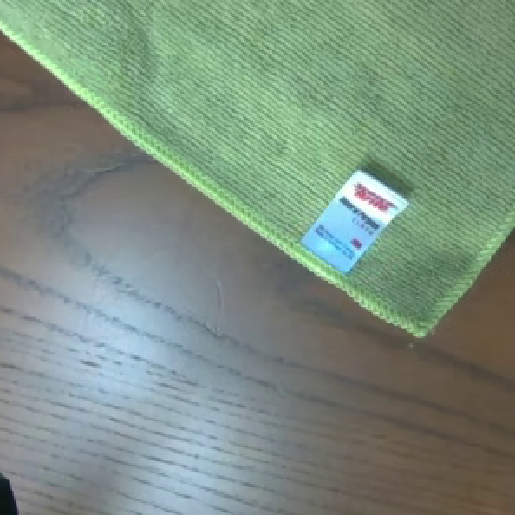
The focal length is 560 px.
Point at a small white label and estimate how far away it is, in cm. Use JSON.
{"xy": [365, 207], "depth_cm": 20.4}
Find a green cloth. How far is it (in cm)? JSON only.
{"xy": [276, 94], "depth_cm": 19.9}
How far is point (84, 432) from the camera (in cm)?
24.4
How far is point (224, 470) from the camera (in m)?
0.24
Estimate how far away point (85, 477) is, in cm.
25.0
